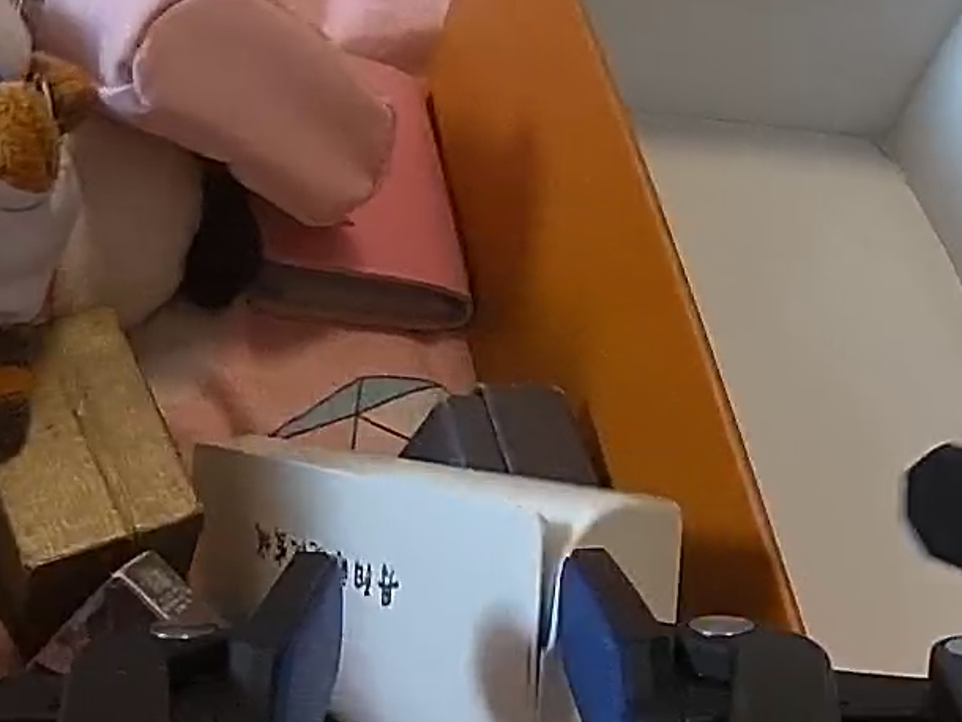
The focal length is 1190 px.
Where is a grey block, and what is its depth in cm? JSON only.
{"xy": [511, 431], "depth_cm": 26.0}
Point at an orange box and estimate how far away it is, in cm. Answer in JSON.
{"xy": [559, 226], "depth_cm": 30.1}
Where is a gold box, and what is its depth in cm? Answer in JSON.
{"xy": [78, 462], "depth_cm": 24.8}
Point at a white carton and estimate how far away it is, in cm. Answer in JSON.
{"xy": [417, 557], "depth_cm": 20.6}
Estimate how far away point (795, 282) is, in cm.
43.1
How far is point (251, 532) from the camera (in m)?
0.263
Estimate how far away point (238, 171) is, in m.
0.290
